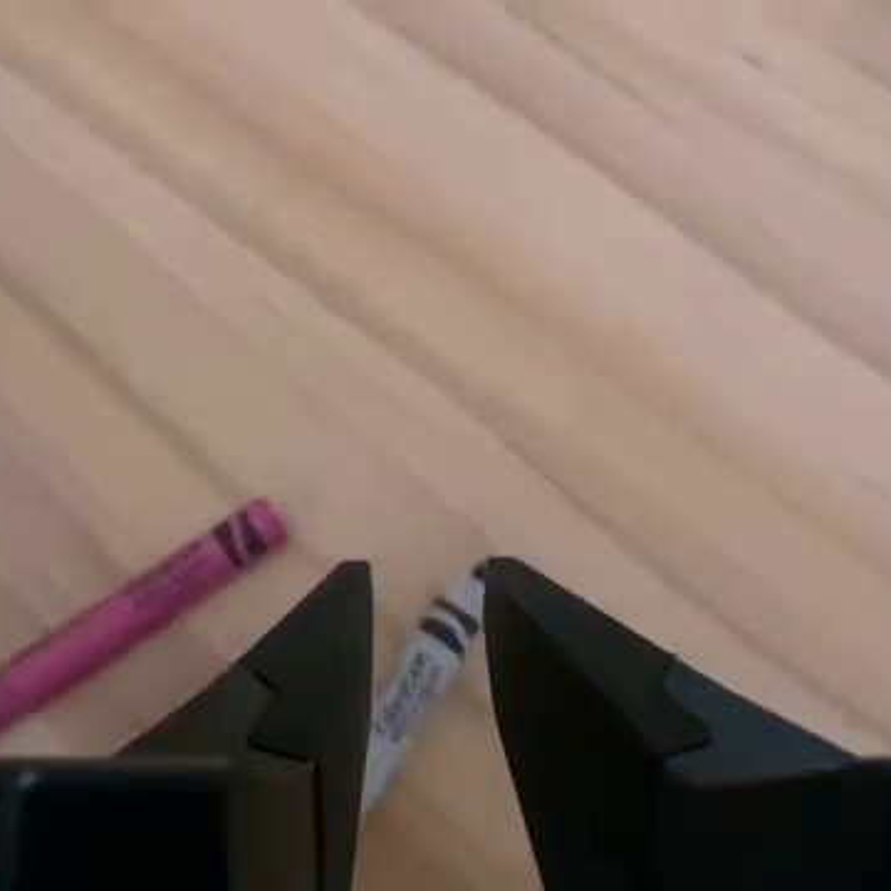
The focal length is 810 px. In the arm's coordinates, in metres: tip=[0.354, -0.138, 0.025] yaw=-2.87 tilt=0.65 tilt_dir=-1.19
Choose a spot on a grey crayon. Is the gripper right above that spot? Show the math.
Grey crayon: pixel (412, 689)
Going straight down, the gripper lands at: (437, 608)
Offset right in the image ≈ -0.004 m
Offset up in the image ≈ -0.013 m
Image right, in the arm's axes = (cos(yaw), sin(yaw)) = (cos(-2.87), sin(-2.87)) = (-0.963, -0.268)
Image up, in the arm's axes = (-sin(yaw), cos(yaw)) = (0.268, -0.963)
Move = offset right * image right + offset up * image up = -0.004 * (-0.963, -0.268) + (-0.013) * (0.268, -0.963) = (0.000, 0.014) m
New position = tip + move = (0.354, -0.138) + (0.000, 0.014) = (0.354, -0.124) m
Distance to move = sqrt(0.000^2 + 0.014^2) = 0.014 m
Lined up (within 0.02 m)? 0.014 < 0.02, so yes
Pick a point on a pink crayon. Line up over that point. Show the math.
Pink crayon: pixel (82, 637)
Going straight down, the gripper lands at: (437, 608)
Offset right in the image ≈ -0.060 m
Offset up in the image ≈ -0.005 m
Image right, in the arm's axes = (cos(yaw), sin(yaw)) = (cos(-2.87), sin(-2.87)) = (-0.963, -0.268)
Image up, in the arm's axes = (-sin(yaw), cos(yaw)) = (0.268, -0.963)
Move = offset right * image right + offset up * image up = -0.060 * (-0.963, -0.268) + (-0.005) * (0.268, -0.963) = (0.056, 0.021) m
New position = tip + move = (0.354, -0.138) + (0.056, 0.021) = (0.410, -0.117) m
Distance to move = sqrt(0.056^2 + 0.021^2) = 0.060 m
Lined up already (within 0.02 m)? 0.060 >= 0.02, so no
